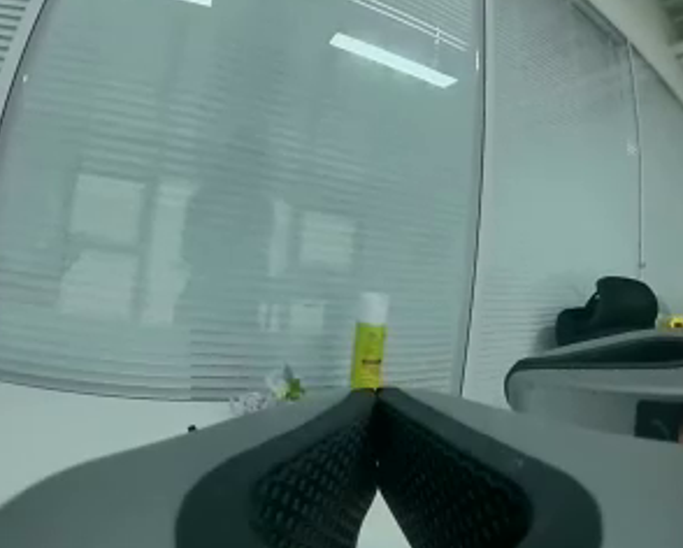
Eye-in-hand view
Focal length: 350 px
Please tell me the depth of the surface at (235,75) as seen from the camera.
1: 34 centimeters 2: 61 centimeters
2
Distance of the surface at (533,140) from the lens?
1: 95 centimeters 2: 136 centimeters
1
I want to know how far the surface at (277,61) is from the camera.
1: 64 centimeters 2: 39 centimeters 3: 105 centimeters 4: 23 centimeters
1
How far into the scene is the surface at (523,333), counting from the camera?
1: 100 centimeters 2: 184 centimeters
1
Give me the range from the camera to the surface at (89,286).
1: 359 centimeters 2: 193 centimeters 3: 56 centimeters 4: 104 centimeters
3
